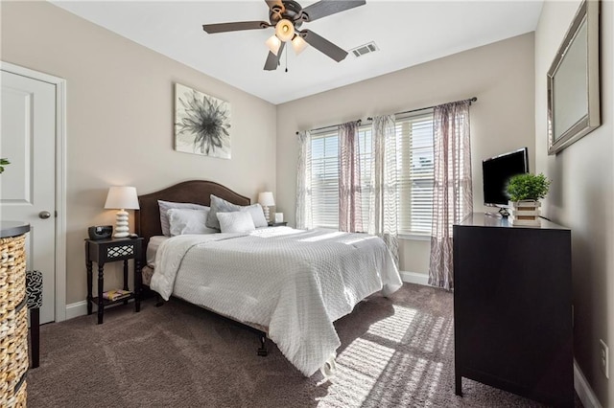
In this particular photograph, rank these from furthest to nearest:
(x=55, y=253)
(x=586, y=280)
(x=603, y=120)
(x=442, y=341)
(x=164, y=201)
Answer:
(x=164, y=201) > (x=55, y=253) > (x=442, y=341) > (x=586, y=280) > (x=603, y=120)

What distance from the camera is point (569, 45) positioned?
171 centimetres

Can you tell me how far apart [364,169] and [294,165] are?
1386 mm

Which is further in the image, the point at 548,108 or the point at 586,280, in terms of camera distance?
the point at 548,108

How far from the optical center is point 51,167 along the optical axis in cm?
256

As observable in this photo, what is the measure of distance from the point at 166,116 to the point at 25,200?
5.48 ft

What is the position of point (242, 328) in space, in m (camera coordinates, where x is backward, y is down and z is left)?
(-2.15, 0.96, 0.50)

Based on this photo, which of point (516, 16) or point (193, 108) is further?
point (193, 108)

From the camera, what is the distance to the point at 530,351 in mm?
1415

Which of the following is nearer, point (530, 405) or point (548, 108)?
point (530, 405)

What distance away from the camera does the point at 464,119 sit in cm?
333

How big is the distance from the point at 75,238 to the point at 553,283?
3.73 m

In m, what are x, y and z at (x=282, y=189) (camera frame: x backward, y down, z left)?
(-5.16, -0.28, 0.45)

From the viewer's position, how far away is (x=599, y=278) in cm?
138

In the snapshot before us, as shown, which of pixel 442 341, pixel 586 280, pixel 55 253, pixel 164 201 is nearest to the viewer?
pixel 586 280

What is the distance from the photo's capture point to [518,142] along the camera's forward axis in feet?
10.2

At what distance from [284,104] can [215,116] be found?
153 centimetres

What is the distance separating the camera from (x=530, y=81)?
3037 millimetres

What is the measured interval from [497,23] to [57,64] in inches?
173

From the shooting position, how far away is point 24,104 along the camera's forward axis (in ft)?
7.96

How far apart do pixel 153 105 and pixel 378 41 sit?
2.78m

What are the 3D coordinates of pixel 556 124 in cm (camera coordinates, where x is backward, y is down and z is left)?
(-203, -58, -183)

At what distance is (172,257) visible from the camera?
262 cm
